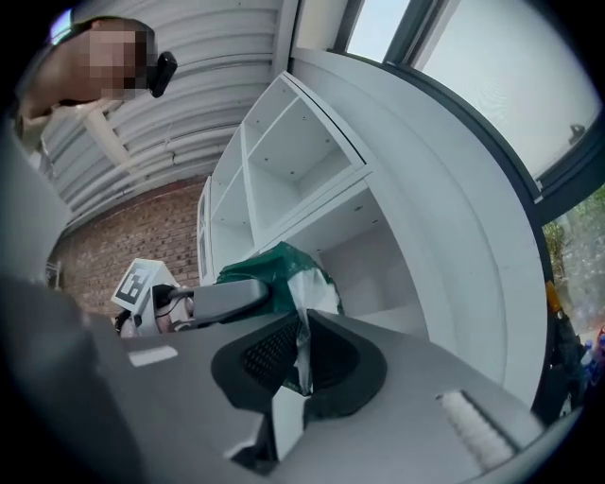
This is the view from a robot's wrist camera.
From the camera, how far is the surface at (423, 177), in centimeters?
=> It's roughly 26.5 cm from the lens.
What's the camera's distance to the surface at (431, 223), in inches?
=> Around 10.4 in.
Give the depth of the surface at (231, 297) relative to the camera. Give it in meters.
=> About 0.119 m from the camera.
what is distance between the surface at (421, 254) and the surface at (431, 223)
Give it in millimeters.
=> My estimate is 217 mm.
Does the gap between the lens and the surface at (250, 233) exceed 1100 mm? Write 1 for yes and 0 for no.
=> 0
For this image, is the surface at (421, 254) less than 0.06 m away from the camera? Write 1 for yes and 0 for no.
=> 0
